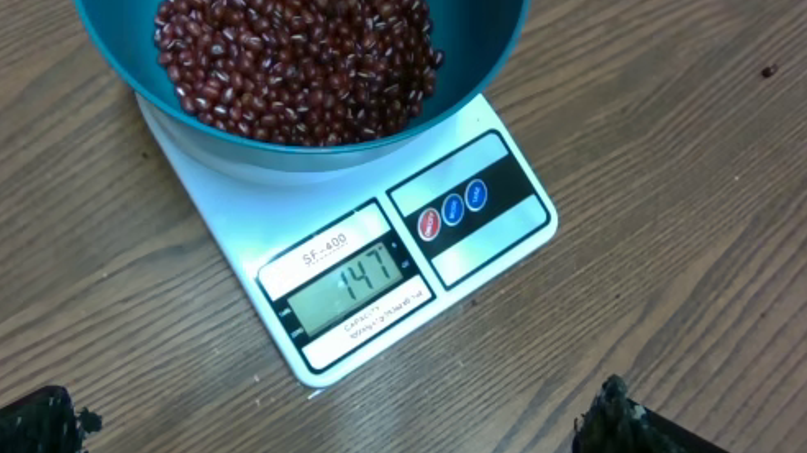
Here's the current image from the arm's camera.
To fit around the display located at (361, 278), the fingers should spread 20 mm.
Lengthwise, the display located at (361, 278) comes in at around 51 mm.
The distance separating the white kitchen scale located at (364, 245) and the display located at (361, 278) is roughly 15 mm.
